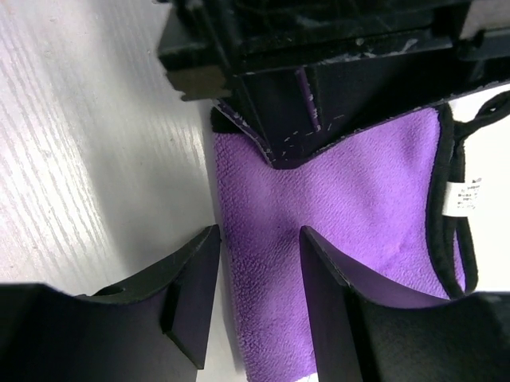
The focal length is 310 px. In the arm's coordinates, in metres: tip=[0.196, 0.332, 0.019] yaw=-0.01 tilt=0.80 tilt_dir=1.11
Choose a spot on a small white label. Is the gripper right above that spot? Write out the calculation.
Small white label: pixel (460, 195)
Where the gripper would land: (256, 232)
Gap right in the image ≈ 0.126 m
Gap up in the image ≈ 0.011 m
Image right, in the arm's axes = (cos(yaw), sin(yaw)) = (cos(-0.01), sin(-0.01)) = (1.000, -0.010)
Image up, in the arm's axes = (-sin(yaw), cos(yaw)) = (0.010, 1.000)
Move = gap right × image right + gap up × image up = 0.126 × (1.000, -0.010) + 0.011 × (0.010, 1.000) = (0.126, 0.010) m
Goal = tip + move = (0.196, 0.332) + (0.126, 0.010) = (0.322, 0.342) m
Length of the move = √(0.126² + 0.010²) = 0.126 m
Lined up (within 0.02 m)? 0.126 ≥ 0.02, so no
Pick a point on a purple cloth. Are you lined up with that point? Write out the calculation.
Purple cloth: pixel (362, 191)
Where the gripper would land: (256, 232)
Gap right in the image ≈ 0.058 m
Gap up in the image ≈ 0.017 m
Image right, in the arm's axes = (cos(yaw), sin(yaw)) = (cos(-0.01), sin(-0.01)) = (1.000, -0.010)
Image up, in the arm's axes = (-sin(yaw), cos(yaw)) = (0.010, 1.000)
Move = gap right × image right + gap up × image up = 0.058 × (1.000, -0.010) + 0.017 × (0.010, 1.000) = (0.058, 0.016) m
Goal = tip + move = (0.196, 0.332) + (0.058, 0.016) = (0.254, 0.348) m
Length of the move = √(0.058² + 0.016²) = 0.060 m
Lined up (within 0.02 m)? 0.060 ≥ 0.02, so no
